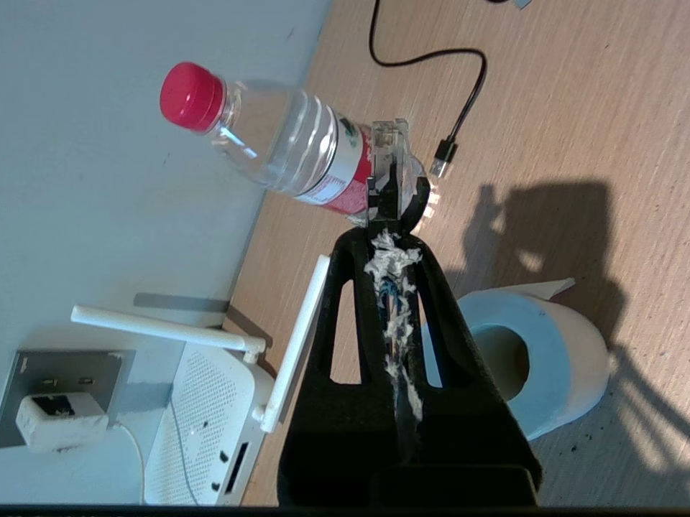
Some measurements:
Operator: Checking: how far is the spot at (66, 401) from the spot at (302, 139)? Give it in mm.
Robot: 323 millimetres
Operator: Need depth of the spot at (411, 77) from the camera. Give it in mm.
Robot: 413 millimetres
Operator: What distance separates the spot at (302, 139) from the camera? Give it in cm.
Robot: 27.8 centimetres
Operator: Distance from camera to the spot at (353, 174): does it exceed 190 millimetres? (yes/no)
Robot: yes
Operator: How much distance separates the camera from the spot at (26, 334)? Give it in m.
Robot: 0.382 metres
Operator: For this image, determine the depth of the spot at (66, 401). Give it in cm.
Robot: 40.6 centimetres
